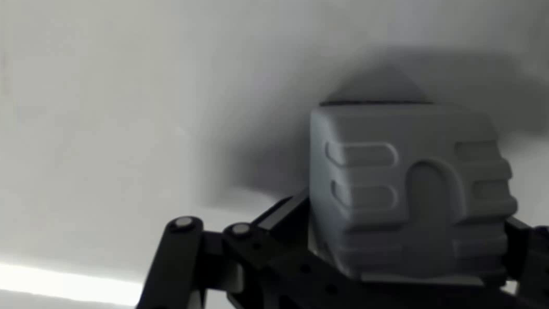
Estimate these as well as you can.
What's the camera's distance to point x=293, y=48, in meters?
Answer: 0.130 meters from the camera.
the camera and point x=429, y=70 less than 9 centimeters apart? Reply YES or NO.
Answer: NO
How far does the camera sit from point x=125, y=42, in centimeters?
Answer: 12.6 centimeters from the camera.
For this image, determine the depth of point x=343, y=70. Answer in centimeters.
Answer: Estimated at 13.5 centimeters.
